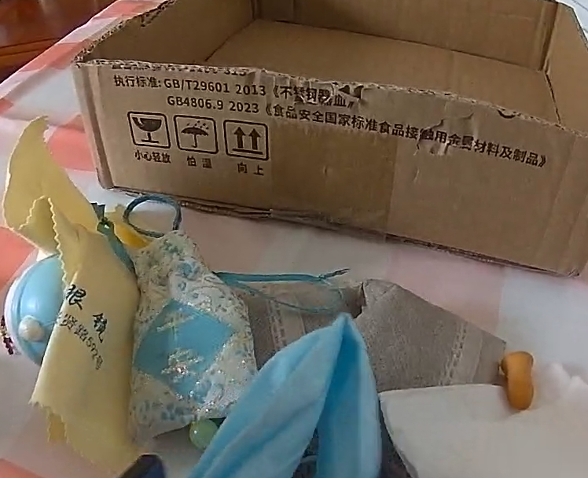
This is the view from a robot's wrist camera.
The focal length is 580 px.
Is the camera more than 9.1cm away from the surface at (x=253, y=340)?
yes
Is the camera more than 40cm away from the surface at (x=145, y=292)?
no
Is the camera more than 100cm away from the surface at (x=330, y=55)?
no
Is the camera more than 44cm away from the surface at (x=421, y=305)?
no
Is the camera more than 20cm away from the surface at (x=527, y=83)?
yes
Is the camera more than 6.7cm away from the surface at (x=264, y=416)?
yes
